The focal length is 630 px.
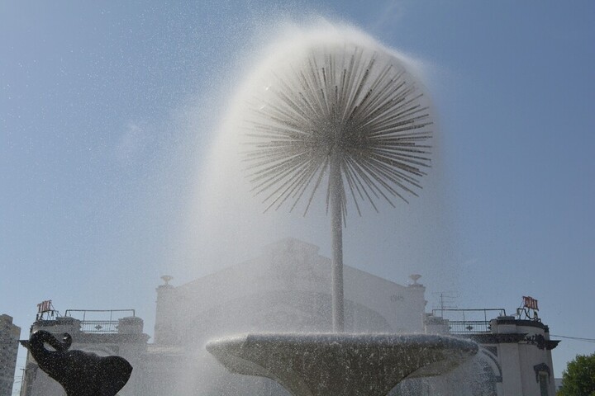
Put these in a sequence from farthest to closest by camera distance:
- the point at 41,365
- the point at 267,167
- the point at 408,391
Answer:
the point at 408,391, the point at 267,167, the point at 41,365

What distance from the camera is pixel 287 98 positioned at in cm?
1049

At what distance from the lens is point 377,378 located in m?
7.59

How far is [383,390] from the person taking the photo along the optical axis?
25.3ft

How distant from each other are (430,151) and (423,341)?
5.11 m

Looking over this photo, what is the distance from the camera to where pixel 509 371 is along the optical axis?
2366 centimetres

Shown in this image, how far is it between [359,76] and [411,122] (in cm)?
114

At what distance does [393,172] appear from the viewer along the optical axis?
34.6 feet

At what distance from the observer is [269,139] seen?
10.8 m

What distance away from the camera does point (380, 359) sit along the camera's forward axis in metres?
7.28

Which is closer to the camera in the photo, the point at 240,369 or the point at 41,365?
the point at 41,365

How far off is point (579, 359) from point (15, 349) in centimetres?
2610

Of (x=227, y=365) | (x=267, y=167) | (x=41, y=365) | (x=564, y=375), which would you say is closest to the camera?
(x=41, y=365)

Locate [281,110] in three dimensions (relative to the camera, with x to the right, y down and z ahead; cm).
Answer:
(-27, -146, 1056)

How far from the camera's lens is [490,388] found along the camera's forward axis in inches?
929

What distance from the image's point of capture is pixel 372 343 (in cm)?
701

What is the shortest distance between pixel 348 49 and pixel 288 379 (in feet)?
19.7

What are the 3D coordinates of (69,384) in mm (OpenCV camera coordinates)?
(-2426, 1978, 6699)

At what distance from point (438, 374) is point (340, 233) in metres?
2.54

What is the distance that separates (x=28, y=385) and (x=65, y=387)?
20.6 metres

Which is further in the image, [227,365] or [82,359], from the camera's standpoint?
[227,365]

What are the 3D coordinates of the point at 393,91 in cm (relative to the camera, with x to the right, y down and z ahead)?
(156, -172, 1023)
